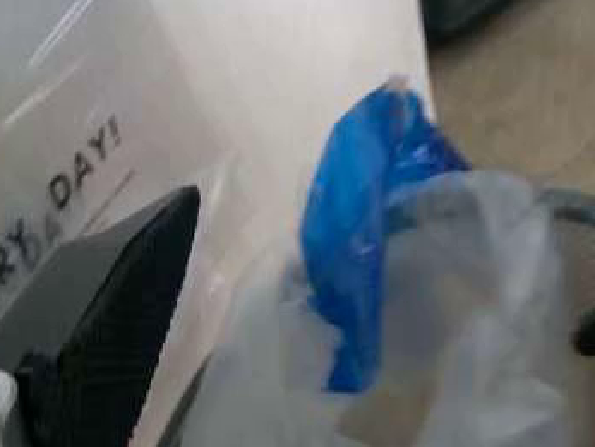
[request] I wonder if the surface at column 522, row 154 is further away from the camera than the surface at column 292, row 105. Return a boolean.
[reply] True
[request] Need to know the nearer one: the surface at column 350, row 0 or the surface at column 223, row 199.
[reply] The surface at column 223, row 199
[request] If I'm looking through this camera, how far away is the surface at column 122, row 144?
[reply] Approximately 362 millimeters
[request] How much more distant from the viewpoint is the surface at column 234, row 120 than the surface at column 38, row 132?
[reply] Approximately 127 millimeters
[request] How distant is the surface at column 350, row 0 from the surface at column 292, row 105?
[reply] Approximately 103 millimeters
